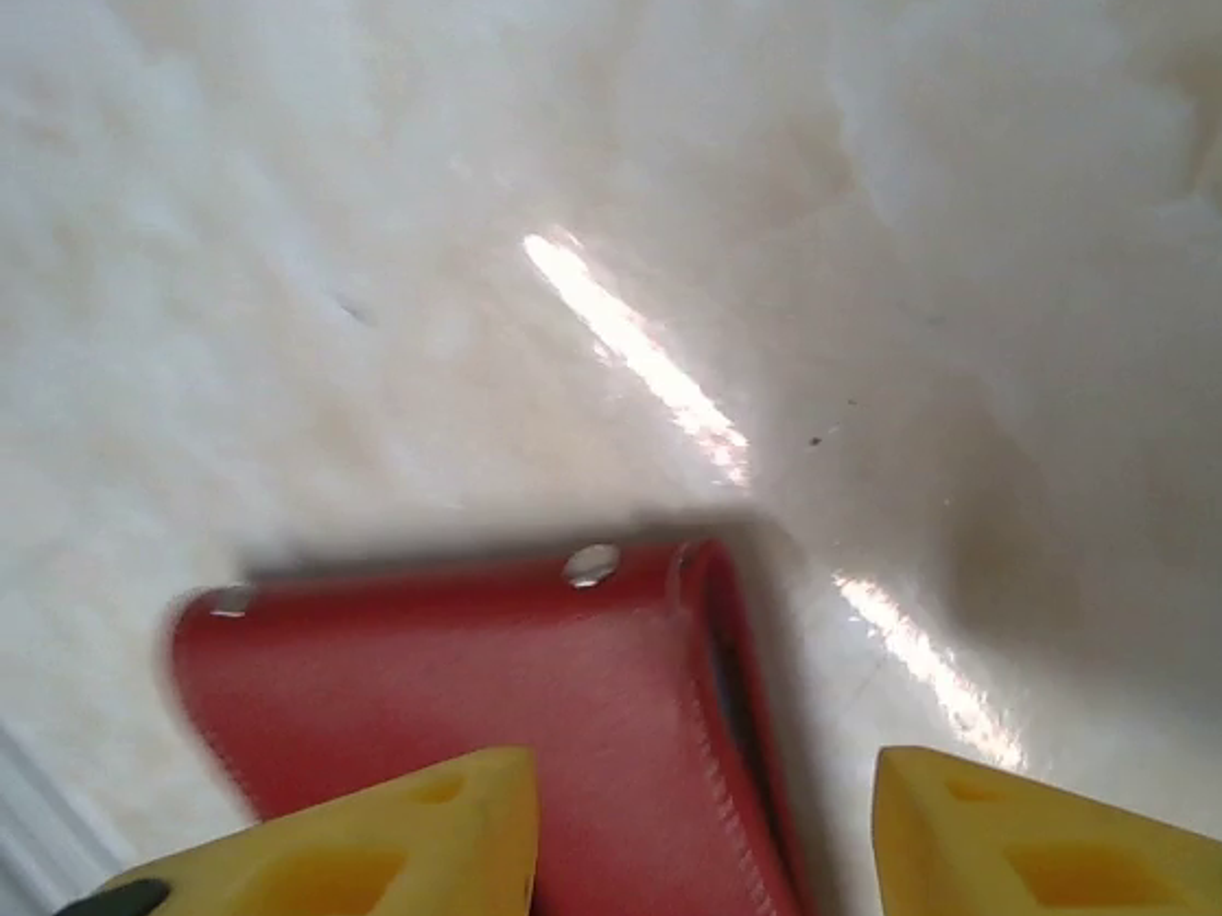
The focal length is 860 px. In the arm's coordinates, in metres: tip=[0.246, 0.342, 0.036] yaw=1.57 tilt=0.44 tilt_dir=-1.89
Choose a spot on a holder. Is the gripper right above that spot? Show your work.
Holder: pixel (503, 707)
Where the gripper would land: (790, 658)
Offset right in the picture ≈ -0.037 m
Offset up in the picture ≈ -0.009 m
Picture right, in the arm's axes = (cos(yaw), sin(yaw)) = (cos(1.57), sin(1.57)) = (0.001, 1.000)
Picture up, in the arm's axes = (-sin(yaw), cos(yaw)) = (-1.000, 0.001)
Move = offset right * picture right + offset up * picture up = -0.037 * (0.001, 1.000) + (-0.009) * (-1.000, 0.001) = (0.009, -0.037) m
Target = tip + move = (0.246, 0.342) + (0.009, -0.037) = (0.255, 0.305) m
Distance to move = sqrt(0.009^2 + (-0.037)^2) = 0.038 m
Lined up (within 0.02 m)? 0.038 >= 0.02, so no
